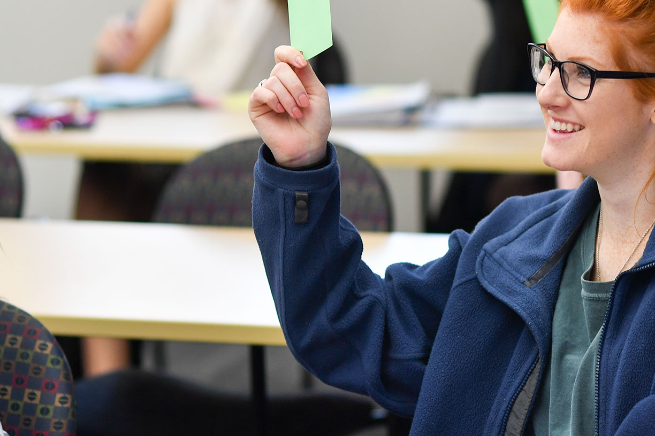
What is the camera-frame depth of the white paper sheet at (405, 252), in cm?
327.2
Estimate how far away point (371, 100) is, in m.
4.815
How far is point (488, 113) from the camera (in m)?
4.929
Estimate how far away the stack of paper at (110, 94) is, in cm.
543.5
